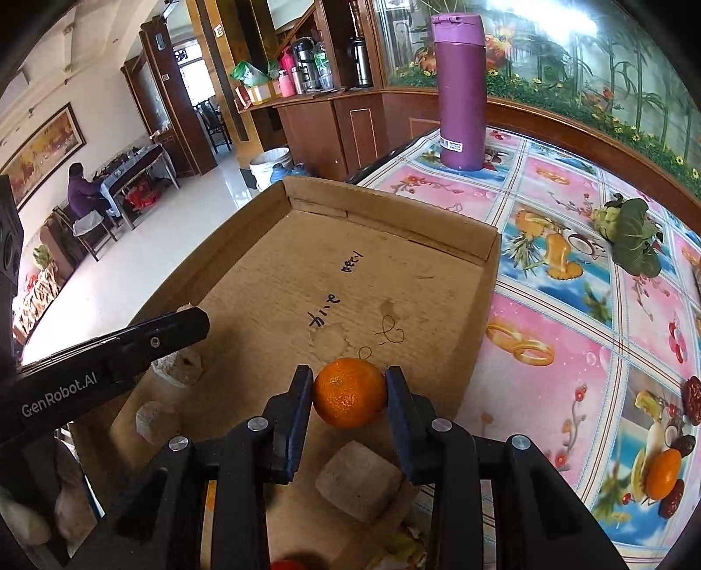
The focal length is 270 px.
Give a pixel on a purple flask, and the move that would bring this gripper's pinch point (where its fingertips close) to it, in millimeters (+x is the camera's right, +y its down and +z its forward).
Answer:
(462, 88), offset (133, -283, 85)

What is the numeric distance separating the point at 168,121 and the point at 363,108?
298.2cm

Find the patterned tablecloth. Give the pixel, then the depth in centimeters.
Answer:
(570,351), 13.4 centimeters

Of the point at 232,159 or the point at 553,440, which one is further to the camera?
the point at 232,159

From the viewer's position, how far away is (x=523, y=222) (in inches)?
8.56

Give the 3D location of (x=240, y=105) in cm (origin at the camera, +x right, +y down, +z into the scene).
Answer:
(-72.2, -134.2, 136.9)

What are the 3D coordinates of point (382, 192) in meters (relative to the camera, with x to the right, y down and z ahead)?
(0.028, -0.086, 0.196)

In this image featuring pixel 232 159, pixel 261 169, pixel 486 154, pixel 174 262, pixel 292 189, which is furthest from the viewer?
pixel 232 159

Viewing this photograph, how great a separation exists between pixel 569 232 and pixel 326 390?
278 mm

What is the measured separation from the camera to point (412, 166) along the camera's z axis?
30.7 cm

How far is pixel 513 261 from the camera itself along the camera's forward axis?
190mm

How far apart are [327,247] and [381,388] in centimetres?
13.8

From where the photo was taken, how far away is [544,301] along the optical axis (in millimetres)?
162

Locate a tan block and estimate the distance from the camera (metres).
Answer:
(357, 487), 0.091 metres

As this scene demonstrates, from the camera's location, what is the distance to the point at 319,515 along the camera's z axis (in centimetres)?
10.4

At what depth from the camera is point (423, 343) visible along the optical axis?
0.517 ft

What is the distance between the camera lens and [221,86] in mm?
1346

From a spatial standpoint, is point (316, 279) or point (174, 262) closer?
point (316, 279)

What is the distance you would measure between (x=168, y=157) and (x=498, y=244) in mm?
3855

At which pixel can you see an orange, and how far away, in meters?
[349,393], 0.104 meters

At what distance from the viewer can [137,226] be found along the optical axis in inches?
95.13
